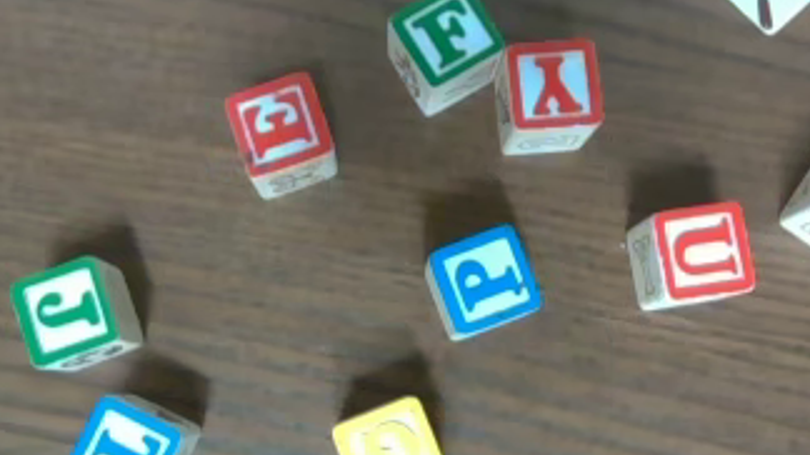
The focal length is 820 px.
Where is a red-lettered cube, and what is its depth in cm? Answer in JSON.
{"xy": [273, 111], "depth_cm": 27.2}
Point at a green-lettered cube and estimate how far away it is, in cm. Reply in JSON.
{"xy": [73, 298], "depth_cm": 26.6}
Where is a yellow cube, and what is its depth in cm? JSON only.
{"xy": [383, 438], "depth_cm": 26.2}
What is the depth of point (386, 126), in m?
0.302
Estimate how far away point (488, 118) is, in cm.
30.2
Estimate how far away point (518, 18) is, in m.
0.306
